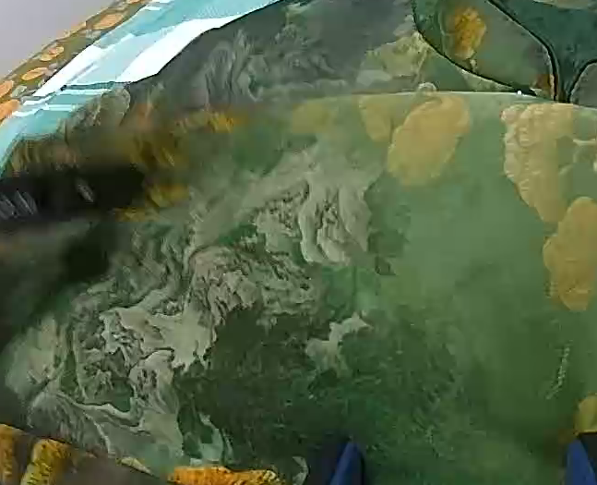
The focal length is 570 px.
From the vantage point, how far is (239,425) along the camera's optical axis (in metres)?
0.123

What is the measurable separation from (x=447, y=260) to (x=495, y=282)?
0.011 m

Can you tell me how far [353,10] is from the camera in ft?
0.758

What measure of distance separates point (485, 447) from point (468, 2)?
0.527 feet

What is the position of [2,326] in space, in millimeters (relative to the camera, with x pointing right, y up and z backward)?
(-104, -25, -174)

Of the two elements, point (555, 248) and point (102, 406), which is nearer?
point (555, 248)

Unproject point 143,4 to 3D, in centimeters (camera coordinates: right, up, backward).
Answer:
(-18.3, 25.7, -57.2)

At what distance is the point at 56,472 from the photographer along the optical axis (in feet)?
0.449

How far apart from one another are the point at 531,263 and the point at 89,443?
0.388 feet

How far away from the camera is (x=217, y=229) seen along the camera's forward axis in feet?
0.495

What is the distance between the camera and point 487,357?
3.89 inches

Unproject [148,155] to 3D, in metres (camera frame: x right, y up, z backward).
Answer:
(-0.050, 0.028, -0.180)

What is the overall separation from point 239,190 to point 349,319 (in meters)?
0.054

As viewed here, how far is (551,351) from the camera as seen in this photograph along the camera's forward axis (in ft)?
0.304

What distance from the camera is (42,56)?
0.564m

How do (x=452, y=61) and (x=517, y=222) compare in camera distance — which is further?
(x=452, y=61)

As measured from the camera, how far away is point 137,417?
13.6 cm

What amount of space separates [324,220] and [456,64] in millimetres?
80

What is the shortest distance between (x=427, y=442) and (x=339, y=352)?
26mm

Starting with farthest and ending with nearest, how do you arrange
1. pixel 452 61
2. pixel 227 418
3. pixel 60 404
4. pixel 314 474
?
pixel 452 61
pixel 60 404
pixel 227 418
pixel 314 474

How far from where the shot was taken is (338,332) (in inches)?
4.62

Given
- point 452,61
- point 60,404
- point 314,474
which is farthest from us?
point 452,61
